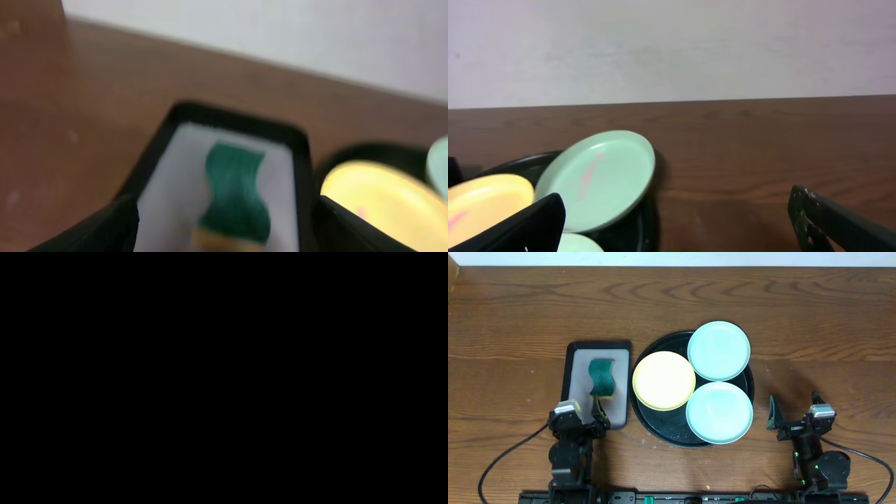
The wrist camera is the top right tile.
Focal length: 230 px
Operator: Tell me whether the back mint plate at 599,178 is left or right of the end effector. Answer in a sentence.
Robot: Horizontally, the back mint plate at 599,178 is offset from the gripper to the left.
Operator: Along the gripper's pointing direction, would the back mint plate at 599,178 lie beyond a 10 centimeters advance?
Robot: Yes
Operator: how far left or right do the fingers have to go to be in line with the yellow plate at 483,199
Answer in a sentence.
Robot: Centering the tool tip on the yellow plate at 483,199 calls for a sideways translation of 29.3 centimeters left.
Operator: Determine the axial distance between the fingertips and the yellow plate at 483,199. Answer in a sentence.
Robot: The approach depth from the fingertips to the yellow plate at 483,199 is about 19.7 centimeters.
